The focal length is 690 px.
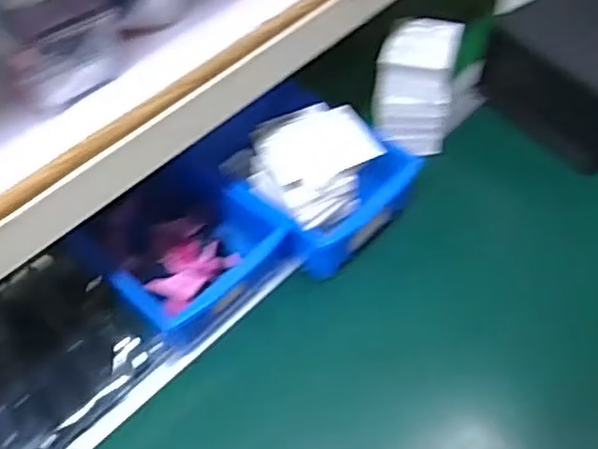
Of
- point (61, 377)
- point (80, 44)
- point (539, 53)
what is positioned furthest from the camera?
point (539, 53)

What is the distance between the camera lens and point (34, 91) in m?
0.400

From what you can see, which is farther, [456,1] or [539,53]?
[456,1]

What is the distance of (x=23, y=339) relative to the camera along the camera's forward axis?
0.538 m

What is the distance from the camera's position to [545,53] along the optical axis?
0.668 meters

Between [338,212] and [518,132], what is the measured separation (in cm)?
25.0

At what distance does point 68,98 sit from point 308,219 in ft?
0.733

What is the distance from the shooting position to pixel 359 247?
24.31 inches

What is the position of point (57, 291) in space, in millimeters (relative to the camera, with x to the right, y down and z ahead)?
(-197, 55, 560)

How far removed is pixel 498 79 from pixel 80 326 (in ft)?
1.550

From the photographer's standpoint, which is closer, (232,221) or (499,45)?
(232,221)

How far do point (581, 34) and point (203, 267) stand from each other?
1.374ft

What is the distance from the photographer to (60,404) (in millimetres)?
518

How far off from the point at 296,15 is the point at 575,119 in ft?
1.064

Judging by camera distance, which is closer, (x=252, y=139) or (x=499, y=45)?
(x=252, y=139)

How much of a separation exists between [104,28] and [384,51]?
29.8 centimetres

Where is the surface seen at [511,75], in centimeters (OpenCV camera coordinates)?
(21.5, -15.1, 69.6)

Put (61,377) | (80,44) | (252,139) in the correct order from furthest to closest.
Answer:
1. (252,139)
2. (61,377)
3. (80,44)

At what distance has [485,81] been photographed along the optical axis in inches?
28.37

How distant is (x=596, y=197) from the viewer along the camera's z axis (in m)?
0.679

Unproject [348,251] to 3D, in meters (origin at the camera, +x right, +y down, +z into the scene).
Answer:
(0.043, 0.024, 0.602)

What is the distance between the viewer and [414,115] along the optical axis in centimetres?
65.6

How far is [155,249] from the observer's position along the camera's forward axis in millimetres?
608
